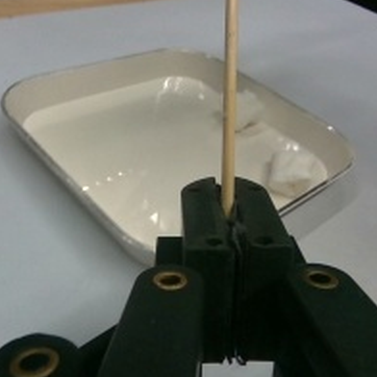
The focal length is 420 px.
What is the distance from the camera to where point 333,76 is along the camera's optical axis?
0.349 m

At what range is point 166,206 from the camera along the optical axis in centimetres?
19.9

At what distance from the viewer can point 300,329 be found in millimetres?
64

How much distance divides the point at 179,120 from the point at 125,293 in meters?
0.129

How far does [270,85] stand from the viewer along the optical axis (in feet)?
1.039

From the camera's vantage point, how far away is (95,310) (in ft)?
0.502

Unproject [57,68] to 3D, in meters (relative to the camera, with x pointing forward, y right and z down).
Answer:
(0.286, -0.090, -0.082)

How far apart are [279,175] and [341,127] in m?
0.083

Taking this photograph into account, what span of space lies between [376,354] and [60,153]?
0.190 m

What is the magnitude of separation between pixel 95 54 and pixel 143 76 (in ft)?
0.171

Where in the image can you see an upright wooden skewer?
(229,76)

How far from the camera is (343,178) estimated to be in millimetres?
243

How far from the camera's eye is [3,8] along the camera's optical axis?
393 millimetres

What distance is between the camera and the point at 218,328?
0.077m

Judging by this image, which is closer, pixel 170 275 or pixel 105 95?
pixel 170 275

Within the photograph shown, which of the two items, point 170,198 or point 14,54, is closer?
point 170,198

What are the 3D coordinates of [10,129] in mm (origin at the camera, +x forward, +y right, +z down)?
(227, -97, -32)

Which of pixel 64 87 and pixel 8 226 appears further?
pixel 64 87
